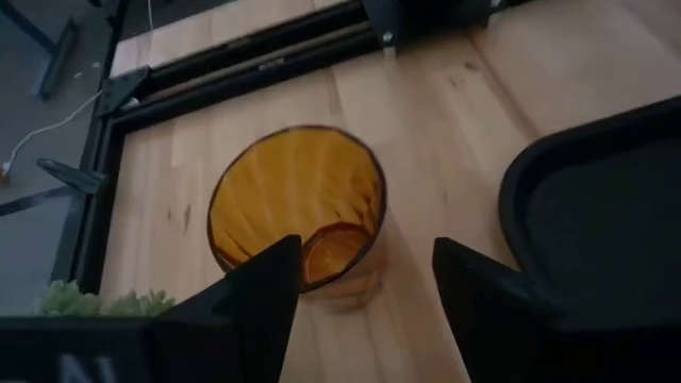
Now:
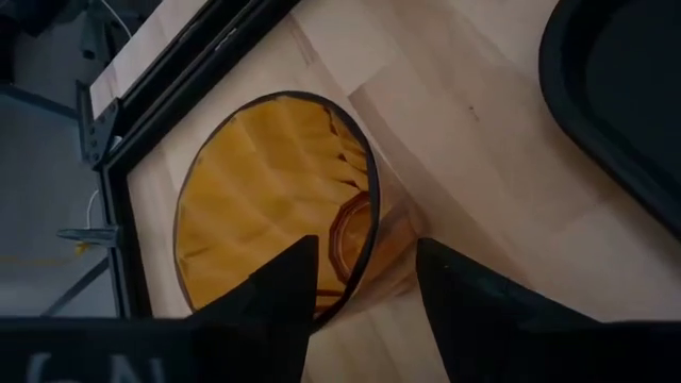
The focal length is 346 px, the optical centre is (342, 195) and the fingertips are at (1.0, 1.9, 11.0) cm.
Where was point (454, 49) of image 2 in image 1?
[446, 147]
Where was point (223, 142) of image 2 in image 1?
[273, 147]
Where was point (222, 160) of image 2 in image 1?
[263, 160]
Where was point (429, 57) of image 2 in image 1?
[427, 146]
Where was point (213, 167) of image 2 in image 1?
[254, 163]
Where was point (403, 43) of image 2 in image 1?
[412, 128]
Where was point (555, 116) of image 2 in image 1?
[502, 223]
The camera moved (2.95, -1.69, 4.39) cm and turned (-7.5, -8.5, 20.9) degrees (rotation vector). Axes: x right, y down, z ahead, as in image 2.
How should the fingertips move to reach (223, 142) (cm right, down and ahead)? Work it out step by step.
In image 1: (273, 147)
Lens distortion: small
With the camera's turn undone = (273, 147) rotated by (7.5, 8.5, -20.9) degrees = (303, 121)
Disparity in x = 303 - 223 = 80 px
Pixels from centre = 303 - 342 = -39 px
Depth = (focal length * move right - pixels from centre * move ahead) / disparity = (346 * 2.95 - (-39) * 4.39) / 80 = (1020.7 - (-171.21)) / 80 = 1191.91 / 80 = 14.9 cm
Right of the camera = (x - centre x) * depth / focal length = (223 - 342) * 14.9 / 346 = -5.1 cm
Down from the camera = (y - centre y) * depth / focal length = (142 - 195) * 14.9 / 346 = -2.3 cm
Offset = (right, down, depth) - fingertips = (-5.1, -2.3, 14.9) - (1.0, 1.9, 11.0) = (-6.1, -4.2, 3.9) cm
Between the fingers? no
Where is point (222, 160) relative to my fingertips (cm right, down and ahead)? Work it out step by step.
In image 1: (263, 160)
Lens distortion: small
With the camera's turn undone = (263, 160) rotated by (7.5, 8.5, -20.9) degrees = (298, 137)
Disparity in x = 298 - 222 = 76 px
Pixels from centre = 298 - 342 = -44 px
Depth = (focal length * move right - pixels from centre * move ahead) / disparity = (346 * 2.95 - (-44) * 4.39) / 76 = (1020.7 - (-193.16)) / 76 = 1213.86 / 76 = 16.0 cm
Right of the camera = (x - centre x) * depth / focal length = (222 - 342) * 16.0 / 346 = -5.5 cm
Down from the camera = (y - centre y) * depth / focal length = (160 - 195) * 16.0 / 346 = -1.6 cm
Offset = (right, down, depth) - fingertips = (-5.5, -1.6, 16.0) - (1.0, 1.9, 11.0) = (-6.5, -3.5, 5.0) cm
Between the fingers? no
